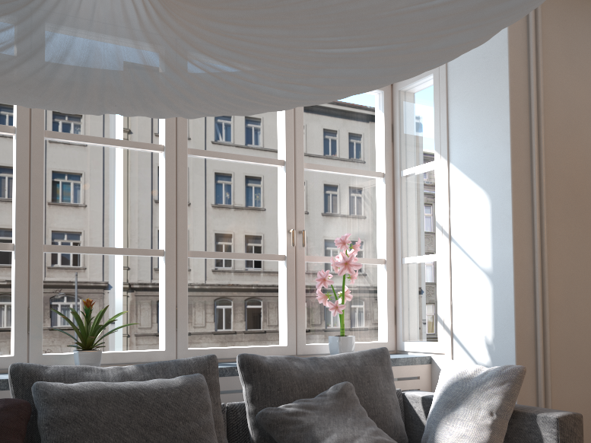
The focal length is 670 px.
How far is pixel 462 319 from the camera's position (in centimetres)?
355

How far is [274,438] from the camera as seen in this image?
105 inches

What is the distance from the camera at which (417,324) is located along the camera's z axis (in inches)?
1195

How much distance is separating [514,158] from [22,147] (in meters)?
2.33

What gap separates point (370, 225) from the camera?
53.4 metres

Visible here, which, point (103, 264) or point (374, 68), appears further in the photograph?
point (103, 264)

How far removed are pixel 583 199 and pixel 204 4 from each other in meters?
3.15

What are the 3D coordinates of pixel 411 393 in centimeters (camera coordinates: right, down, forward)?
(58, 87, 330)

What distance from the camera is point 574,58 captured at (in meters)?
3.66

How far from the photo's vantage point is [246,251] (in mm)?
53366

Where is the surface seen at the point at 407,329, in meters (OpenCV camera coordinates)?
(2.85, 2.75, 16.85)

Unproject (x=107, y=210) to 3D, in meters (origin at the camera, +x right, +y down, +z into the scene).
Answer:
(-15.18, -0.83, 55.42)

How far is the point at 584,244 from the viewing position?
139 inches

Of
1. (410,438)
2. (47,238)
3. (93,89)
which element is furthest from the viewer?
(47,238)

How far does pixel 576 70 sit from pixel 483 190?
863mm

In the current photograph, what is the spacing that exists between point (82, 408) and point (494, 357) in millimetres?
2009

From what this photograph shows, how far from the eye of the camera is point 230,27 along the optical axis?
98 cm

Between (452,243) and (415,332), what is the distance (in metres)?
27.5

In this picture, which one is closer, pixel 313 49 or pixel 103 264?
pixel 313 49

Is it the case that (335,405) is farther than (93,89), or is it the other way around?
(335,405)

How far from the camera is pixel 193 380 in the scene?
8.66ft

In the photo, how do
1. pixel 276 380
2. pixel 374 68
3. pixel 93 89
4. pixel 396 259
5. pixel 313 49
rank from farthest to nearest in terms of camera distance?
1. pixel 396 259
2. pixel 276 380
3. pixel 93 89
4. pixel 374 68
5. pixel 313 49

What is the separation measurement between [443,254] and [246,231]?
50.1 m
